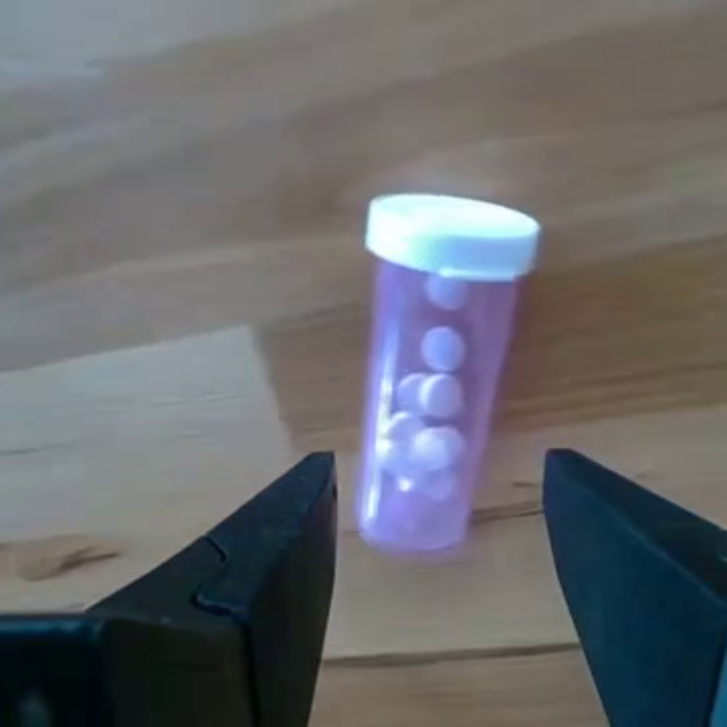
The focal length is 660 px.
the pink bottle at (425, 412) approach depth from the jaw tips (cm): 1.3
